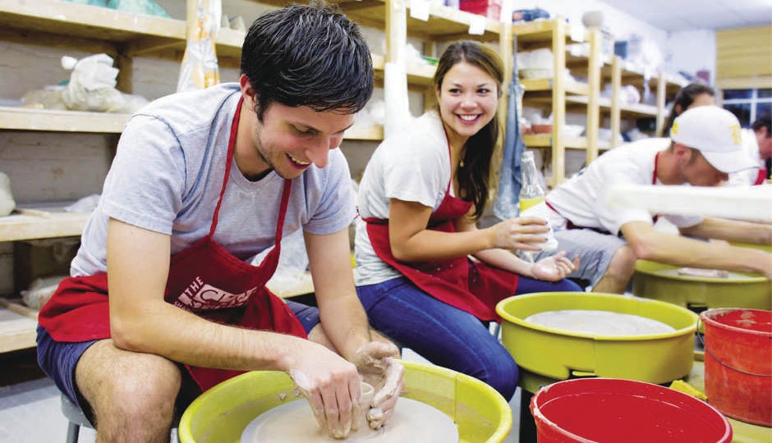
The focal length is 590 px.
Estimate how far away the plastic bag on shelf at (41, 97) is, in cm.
227.5
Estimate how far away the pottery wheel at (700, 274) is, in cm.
220.1
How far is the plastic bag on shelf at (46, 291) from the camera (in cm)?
232.6
